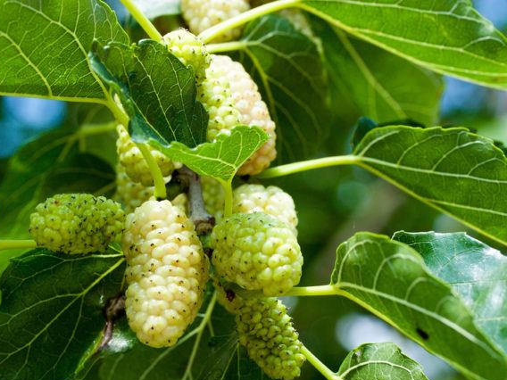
Of the two, the leaf petiole at (x=309, y=166) and the ripe white mulberry at (x=162, y=273), the one nearest the camera is the ripe white mulberry.
The distance between the lens and the point at (x=295, y=84) is 26.4 cm.
From where the picture was taken, the heart-shaped leaf at (x=44, y=322) is about 21.9 cm away.
The green unripe mulberry at (x=76, y=223) sits 20.1 cm from the camera.
